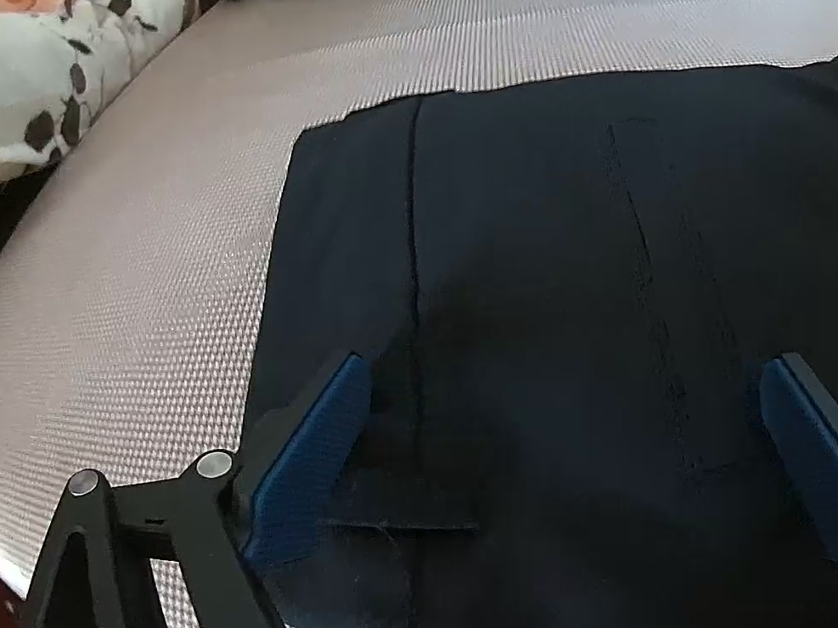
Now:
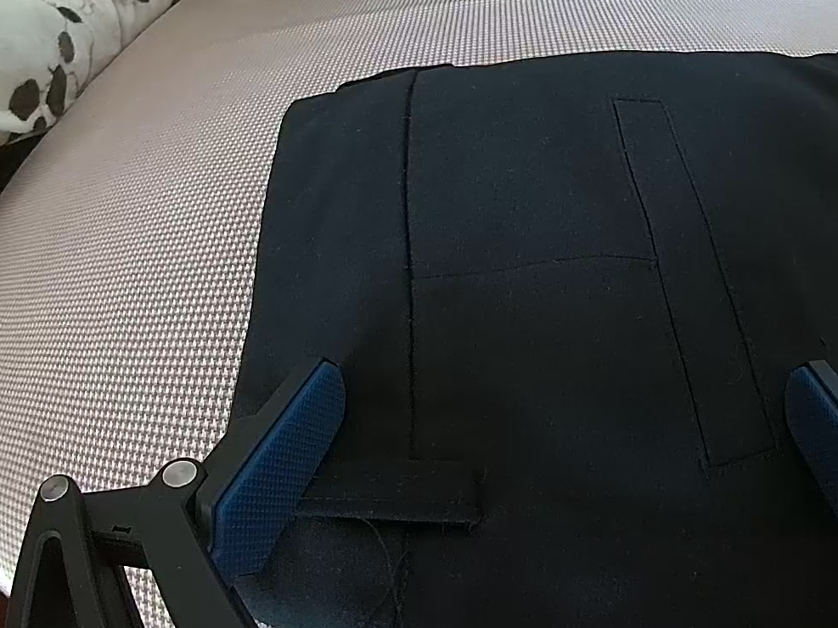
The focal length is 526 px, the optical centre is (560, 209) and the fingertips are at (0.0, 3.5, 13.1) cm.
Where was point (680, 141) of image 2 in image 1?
[674, 160]
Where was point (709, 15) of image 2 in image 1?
[704, 29]
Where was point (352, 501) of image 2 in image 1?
[366, 510]
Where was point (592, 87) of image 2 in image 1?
[589, 109]
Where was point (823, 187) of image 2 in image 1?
[808, 207]
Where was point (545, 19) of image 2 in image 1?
[545, 39]
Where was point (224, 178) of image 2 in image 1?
[237, 206]
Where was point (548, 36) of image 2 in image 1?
[548, 57]
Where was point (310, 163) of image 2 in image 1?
[319, 190]
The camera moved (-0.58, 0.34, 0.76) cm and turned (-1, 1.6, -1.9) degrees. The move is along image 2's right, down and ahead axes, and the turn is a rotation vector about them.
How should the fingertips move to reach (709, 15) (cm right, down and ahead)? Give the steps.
In image 1: (704, 29)
Lens distortion: noticeable, but triangulation still works here
Without the rotation = (704, 29) rotated by (1, -1.6, 1.9) degrees = (695, 25)
Shift in x = 695 - 709 = -14 px
Pixels from centre = 695 - 560 = 135 px
Depth = (focal length * move right - pixels from centre * move ahead) / shift = (526 * (-0.58) - 135 * 0.76) / (-14) = (-305.08 - 102.6) / (-14) = -407.68 / (-14) = 29.1 cm
Right of the camera: about 8.9 cm
Down from the camera: about -11.6 cm
Offset = (right, down, depth) - fingertips = (8.9, -11.6, 29.1) - (0.0, 3.5, 13.1) = (8.9, -15.1, 16.0) cm
Between the fingers? no
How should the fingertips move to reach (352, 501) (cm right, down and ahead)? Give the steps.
In image 1: (366, 510)
Lens distortion: too large to triangulate
Depth: about 9.3 cm
Right of the camera: about -4.4 cm
Down from the camera: about 6.2 cm
Offset = (right, down, depth) - fingertips = (-4.4, 6.2, 9.3) - (0.0, 3.5, 13.1) = (-4.4, 2.7, -3.8) cm
Between the fingers? maybe
